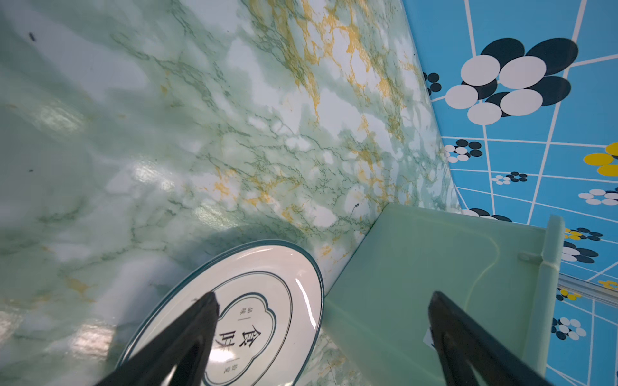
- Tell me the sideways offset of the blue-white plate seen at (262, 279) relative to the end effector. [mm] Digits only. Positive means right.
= -56
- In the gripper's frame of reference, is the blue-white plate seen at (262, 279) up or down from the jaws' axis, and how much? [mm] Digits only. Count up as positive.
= -90
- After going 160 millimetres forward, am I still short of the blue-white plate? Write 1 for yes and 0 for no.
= 0
